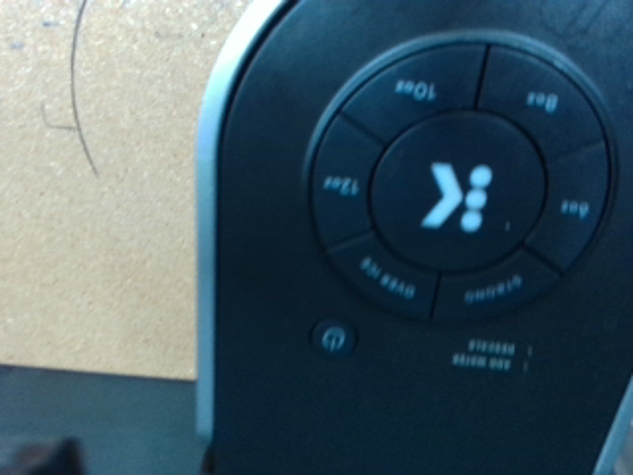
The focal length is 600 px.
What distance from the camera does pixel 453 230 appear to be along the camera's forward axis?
140 mm

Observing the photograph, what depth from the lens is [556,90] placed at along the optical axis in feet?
0.41

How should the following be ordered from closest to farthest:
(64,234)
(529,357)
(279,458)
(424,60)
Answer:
(424,60)
(529,357)
(279,458)
(64,234)

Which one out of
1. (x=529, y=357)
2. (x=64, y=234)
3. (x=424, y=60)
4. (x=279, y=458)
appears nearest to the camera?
(x=424, y=60)

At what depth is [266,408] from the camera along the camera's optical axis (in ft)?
0.55

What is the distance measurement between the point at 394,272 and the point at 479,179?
0.03m

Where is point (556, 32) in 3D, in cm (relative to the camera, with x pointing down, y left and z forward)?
(-4.1, -4.6, 12.1)

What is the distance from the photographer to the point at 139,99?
0.45 meters

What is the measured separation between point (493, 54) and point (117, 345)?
500mm

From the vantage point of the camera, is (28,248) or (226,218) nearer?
(226,218)

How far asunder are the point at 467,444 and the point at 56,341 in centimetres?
47.7

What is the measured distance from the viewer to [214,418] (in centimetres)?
17.2

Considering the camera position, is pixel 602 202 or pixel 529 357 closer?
pixel 602 202

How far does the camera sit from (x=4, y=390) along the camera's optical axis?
537mm

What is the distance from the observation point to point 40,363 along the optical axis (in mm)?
563

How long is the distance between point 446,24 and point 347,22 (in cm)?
2.0

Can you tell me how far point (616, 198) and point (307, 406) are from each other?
0.310ft

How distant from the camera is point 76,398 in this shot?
535mm

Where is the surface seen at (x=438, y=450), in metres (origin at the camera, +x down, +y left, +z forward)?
(0.060, -0.031, 0.172)

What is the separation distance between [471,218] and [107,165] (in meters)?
0.39

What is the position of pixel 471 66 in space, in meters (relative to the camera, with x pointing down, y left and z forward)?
(-0.035, -0.030, 0.124)

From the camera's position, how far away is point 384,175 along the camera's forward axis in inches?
5.32

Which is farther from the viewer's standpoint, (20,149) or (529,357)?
(20,149)
